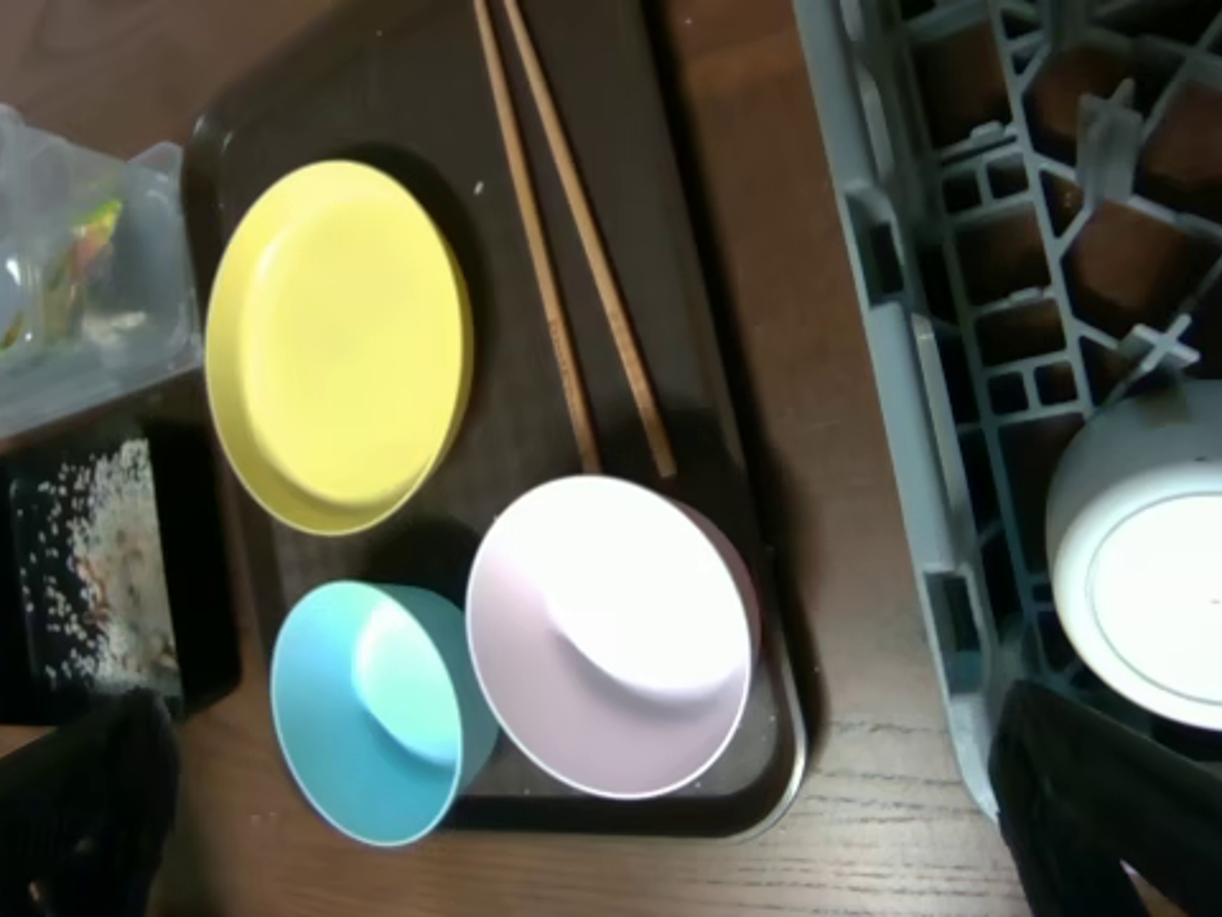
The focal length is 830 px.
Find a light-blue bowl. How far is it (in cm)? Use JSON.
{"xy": [385, 724], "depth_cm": 42.4}
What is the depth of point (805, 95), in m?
0.30
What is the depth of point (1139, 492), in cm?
17.2
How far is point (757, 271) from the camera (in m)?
0.32
